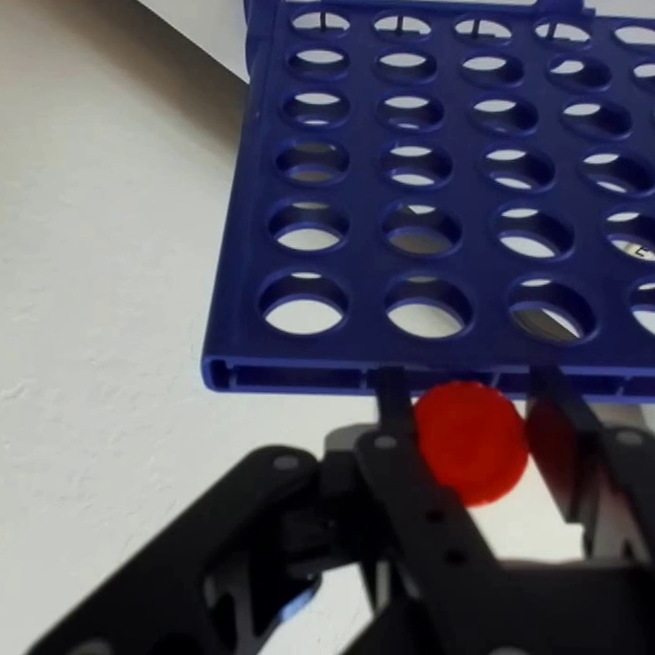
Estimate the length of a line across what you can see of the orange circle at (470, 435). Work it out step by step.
Physical size ≈ 3.0 cm
Edges: (462, 382), (482, 503)
Size in pixels = √((482 − 462)² + (503 − 382)²) = 123 px
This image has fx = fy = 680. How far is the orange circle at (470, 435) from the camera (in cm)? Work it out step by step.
Depth = focal length × physical size ÷ size in pixels = 680 × 3.0 ÷ 123 = 16.6 cm
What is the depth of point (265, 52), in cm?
25.4
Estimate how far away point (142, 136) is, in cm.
34.7
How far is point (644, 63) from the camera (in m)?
0.266
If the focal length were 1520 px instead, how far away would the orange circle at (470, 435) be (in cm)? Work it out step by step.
Depth = focal length × physical size ÷ size in pixels = 1520 × 3.0 ÷ 123 = 37.1 cm
